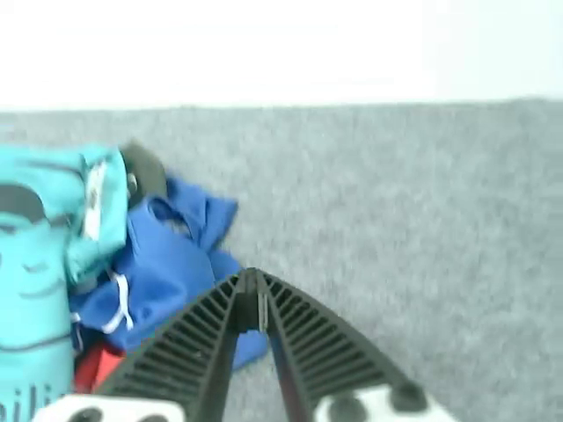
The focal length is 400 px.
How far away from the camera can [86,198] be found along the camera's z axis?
0.265 meters

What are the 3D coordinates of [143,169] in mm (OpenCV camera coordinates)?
(-114, -36, 334)

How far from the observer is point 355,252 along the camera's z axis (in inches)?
12.53

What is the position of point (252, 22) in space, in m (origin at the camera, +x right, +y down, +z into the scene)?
(-0.030, -0.204, 0.429)

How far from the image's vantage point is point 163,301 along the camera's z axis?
0.226 metres

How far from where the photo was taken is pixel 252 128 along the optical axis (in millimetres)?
448

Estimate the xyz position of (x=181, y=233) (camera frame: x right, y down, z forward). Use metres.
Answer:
(-0.073, 0.016, 0.297)

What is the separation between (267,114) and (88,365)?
33.4cm

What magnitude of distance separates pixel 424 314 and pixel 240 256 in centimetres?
14.2

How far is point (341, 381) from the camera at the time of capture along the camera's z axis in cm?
8.2

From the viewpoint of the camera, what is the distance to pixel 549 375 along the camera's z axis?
24.6cm

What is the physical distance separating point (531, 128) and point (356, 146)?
20.1 cm

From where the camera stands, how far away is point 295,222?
34.2 centimetres

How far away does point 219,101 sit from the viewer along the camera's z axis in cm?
48.6

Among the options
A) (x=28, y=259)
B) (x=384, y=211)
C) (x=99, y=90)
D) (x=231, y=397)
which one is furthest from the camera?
(x=99, y=90)

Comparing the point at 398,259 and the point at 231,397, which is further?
the point at 398,259

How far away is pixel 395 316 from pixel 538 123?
0.325 meters

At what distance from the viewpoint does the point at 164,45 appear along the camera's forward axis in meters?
0.444

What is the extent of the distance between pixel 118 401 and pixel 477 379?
0.785ft

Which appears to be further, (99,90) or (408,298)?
(99,90)

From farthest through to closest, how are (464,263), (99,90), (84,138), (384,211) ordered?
(99,90) → (84,138) → (384,211) → (464,263)

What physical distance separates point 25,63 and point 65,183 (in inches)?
11.83
